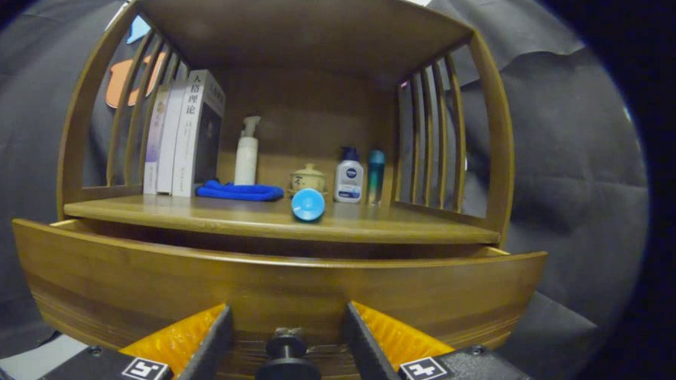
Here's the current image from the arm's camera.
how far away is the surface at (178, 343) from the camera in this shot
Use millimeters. Maybe 71 mm.
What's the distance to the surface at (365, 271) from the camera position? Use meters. It's roughly 0.148 m from the lens.
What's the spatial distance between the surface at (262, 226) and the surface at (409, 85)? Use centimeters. Roughly 53.5 cm in a straight line.
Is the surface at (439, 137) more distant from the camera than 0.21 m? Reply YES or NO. YES
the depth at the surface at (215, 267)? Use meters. 0.125 m from the camera.
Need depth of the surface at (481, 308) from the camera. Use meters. The depth is 0.182 m.
